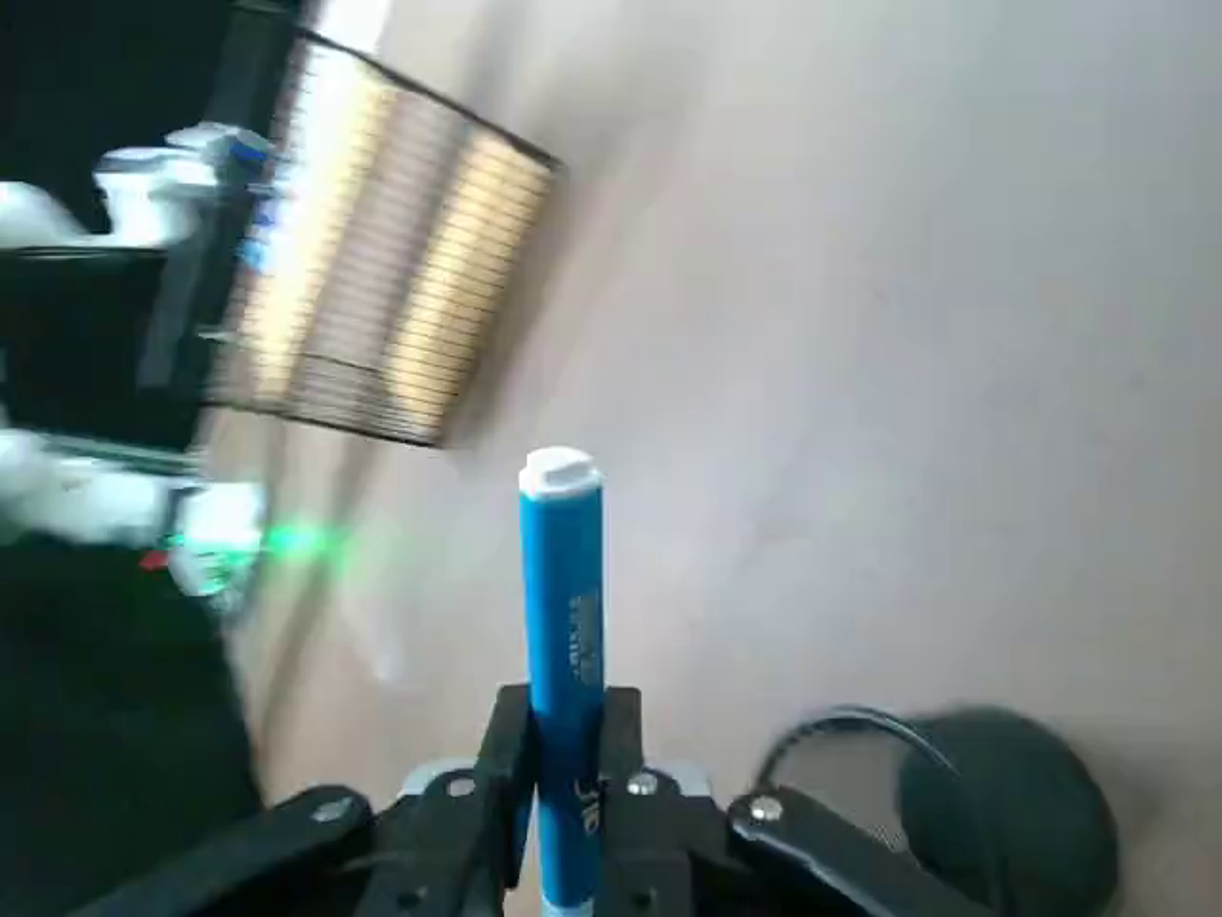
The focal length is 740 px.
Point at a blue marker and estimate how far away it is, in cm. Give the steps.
Pixel: (558, 482)
Edges: (530, 682), (603, 681)
Apparent size = sqrt((603 - 530)^2 + (682 - 681)^2) = 73 px
Actual size ≈ 1.3 cm
Depth = focal length * actual size / apparent size = 740 * 1.3 / 73 = 13.2 cm
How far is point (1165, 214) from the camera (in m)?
0.284
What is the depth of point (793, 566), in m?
0.390
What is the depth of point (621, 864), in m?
0.084
